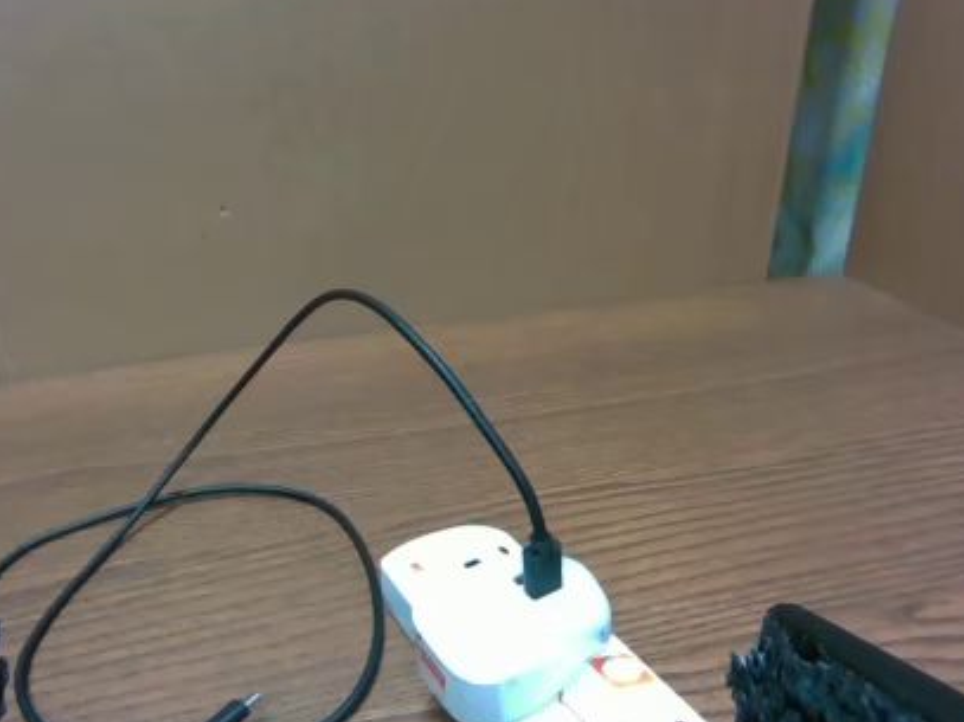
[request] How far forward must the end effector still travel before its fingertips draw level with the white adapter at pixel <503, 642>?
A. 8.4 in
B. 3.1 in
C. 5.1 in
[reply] C.
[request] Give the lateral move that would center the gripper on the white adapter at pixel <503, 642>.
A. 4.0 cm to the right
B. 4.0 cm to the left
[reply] A.
